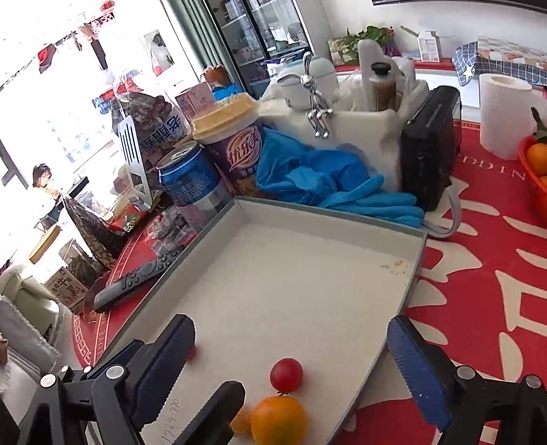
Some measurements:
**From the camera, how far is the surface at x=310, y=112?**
25.2 centimeters

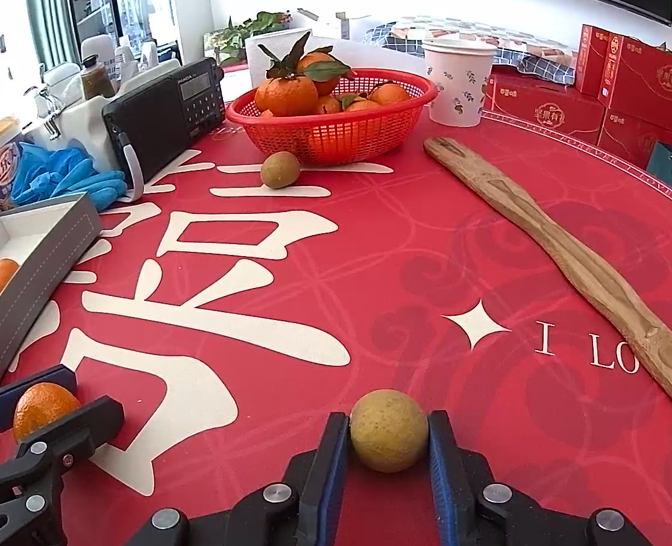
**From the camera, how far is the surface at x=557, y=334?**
14.4 centimeters

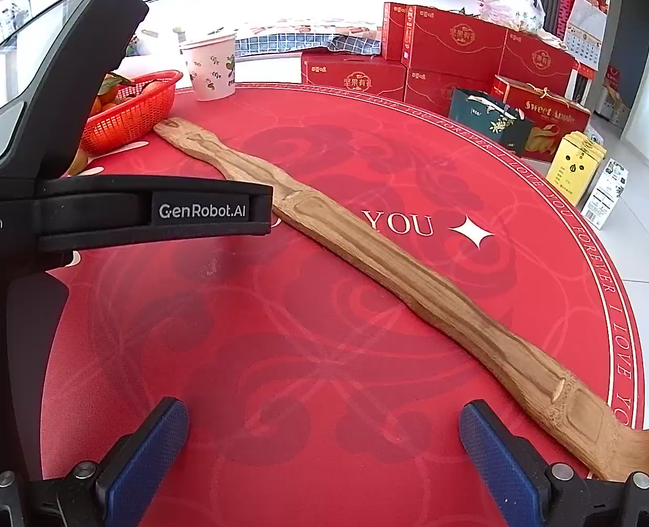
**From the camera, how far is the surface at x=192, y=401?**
11.1 centimeters

